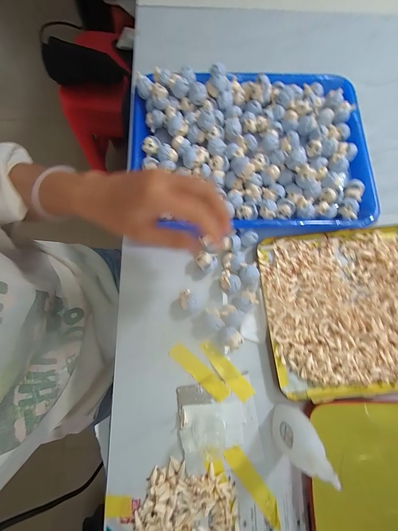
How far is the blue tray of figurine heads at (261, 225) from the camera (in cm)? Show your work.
Edge pixels: (128, 153), (369, 153)
Physical span ≈ 33.7 cm
Span in pixels = 369 − 128 = 241 px
Focal length ≈ 210 px
Distance = focal length × physical span ÷ span in pixels = 210 × 33.7 ÷ 241 = 29.4 cm
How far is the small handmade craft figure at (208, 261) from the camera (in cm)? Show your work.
Edge pixels: (205, 251), (205, 273)
Physical span ≈ 2.8 cm
Span in pixels = 273 − 251 = 22 px
Distance = focal length × physical span ÷ span in pixels = 210 × 2.8 ÷ 22 = 26.7 cm
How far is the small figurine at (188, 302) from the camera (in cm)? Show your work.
Edge pixels: (188, 289), (188, 311)
Physical span ≈ 2.8 cm
Span in pixels = 311 − 289 = 22 px
Distance = focal length × physical span ÷ span in pixels = 210 × 2.8 ÷ 22 = 26.7 cm
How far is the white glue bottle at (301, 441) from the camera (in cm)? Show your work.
Edge pixels: (285, 404), (337, 490)
Physical span ≈ 9.9 cm
Span in pixels = √((337 − 285)² + (490 − 404)²) = 100 px
Distance = focal length × physical span ÷ span in pixels = 210 × 9.9 ÷ 100 = 20.8 cm
